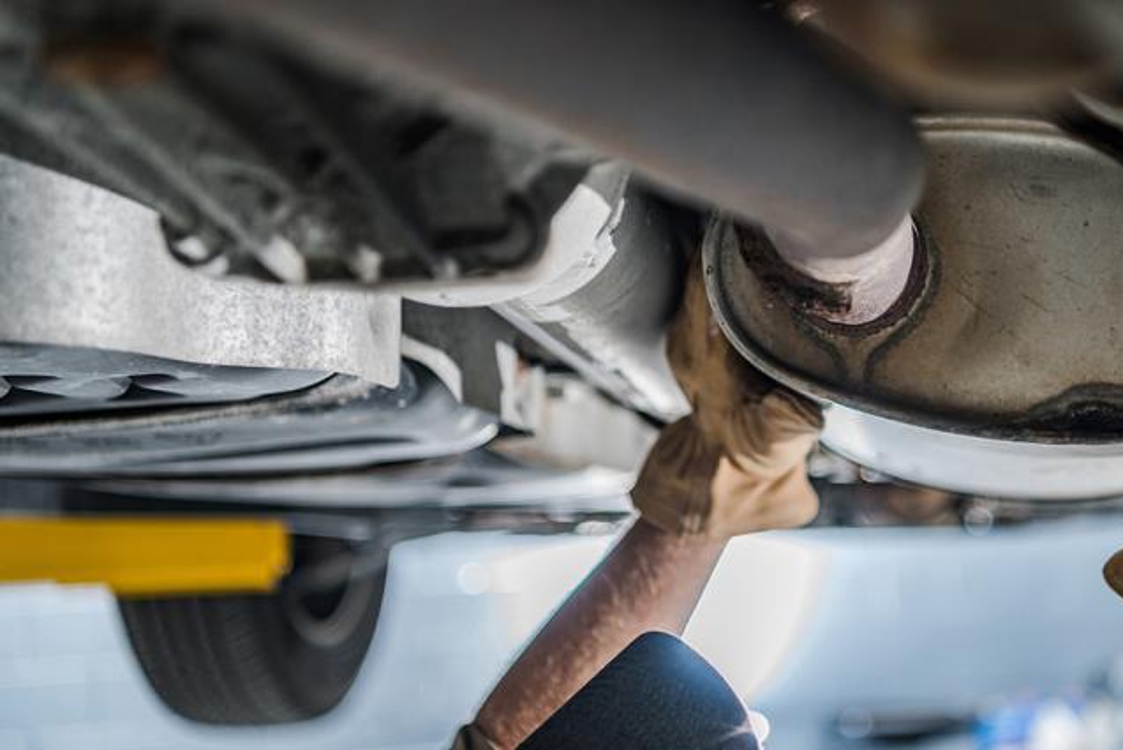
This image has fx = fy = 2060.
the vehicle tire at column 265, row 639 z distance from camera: 6 feet
